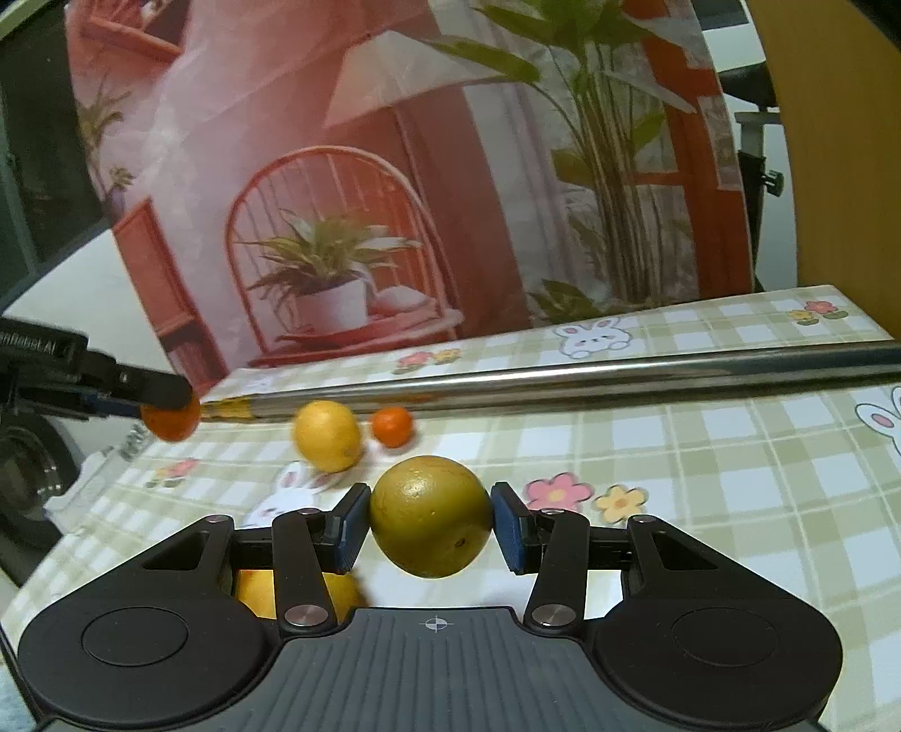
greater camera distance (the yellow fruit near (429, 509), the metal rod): The metal rod.
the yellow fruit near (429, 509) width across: 38 mm.
